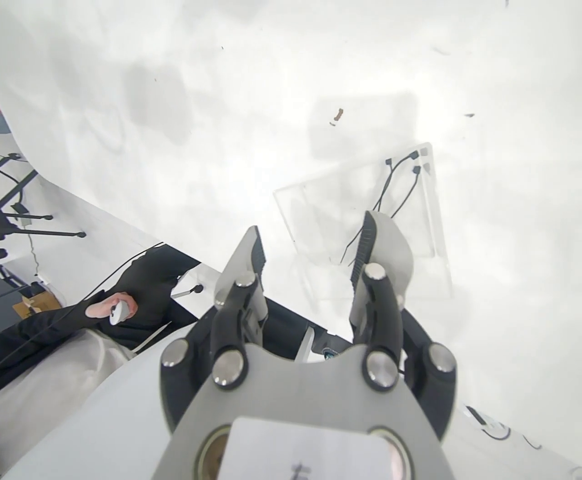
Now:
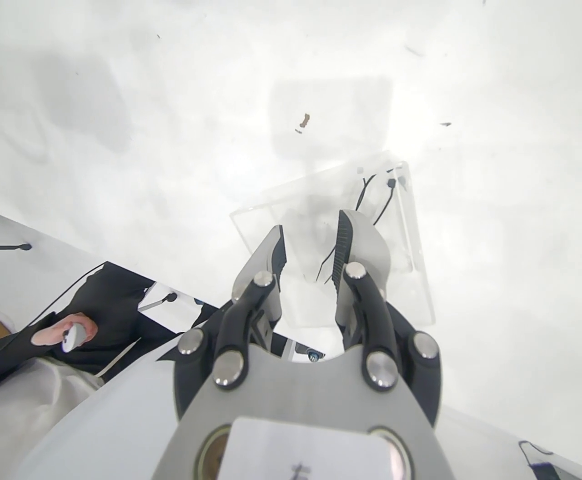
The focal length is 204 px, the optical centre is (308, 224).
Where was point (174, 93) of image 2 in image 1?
[231, 94]
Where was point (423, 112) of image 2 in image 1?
[448, 104]
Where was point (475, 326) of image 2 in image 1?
[497, 315]
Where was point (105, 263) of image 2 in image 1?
[148, 250]
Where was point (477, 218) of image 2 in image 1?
[500, 205]
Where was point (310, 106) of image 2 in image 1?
[345, 102]
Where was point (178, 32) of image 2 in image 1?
[239, 44]
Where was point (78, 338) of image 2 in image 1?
[123, 314]
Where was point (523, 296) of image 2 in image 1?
[548, 285]
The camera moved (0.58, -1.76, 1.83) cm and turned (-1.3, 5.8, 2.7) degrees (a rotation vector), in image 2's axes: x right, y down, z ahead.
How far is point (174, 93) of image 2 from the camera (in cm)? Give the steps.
Same point in image 1: (231, 94)
Lens distortion: small
With the camera's turn undone = (231, 94) rotated by (1.3, -5.8, -2.7) degrees = (198, 86)
Parallax in x = 198 - 174 = 24 px
Pixels from centre = 198 - 308 = -110 px
Depth = (focal length * move right - pixels from centre * move ahead) / parallax = (204 * 0.58 - (-110) * 1.83) / 24 = (118.32 - (-201.3)) / 24 = 319.62 / 24 = 13.3 cm
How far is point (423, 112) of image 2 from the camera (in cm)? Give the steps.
Same point in image 1: (448, 104)
Lens distortion: small
With the camera's turn undone = (448, 104) rotated by (1.3, -5.8, -2.7) degrees = (416, 99)
Parallax in y = 99 - 112 = -13 px
Pixels from centre = 99 - 224 = -125 px
Depth = (focal length * move down - pixels from centre * move ahead) / parallax = (204 * (-1.76) - (-125) * 1.83) / (-13) = (-359.04 - (-228.75)) / (-13) = -130.29 / (-13) = 10.0 cm
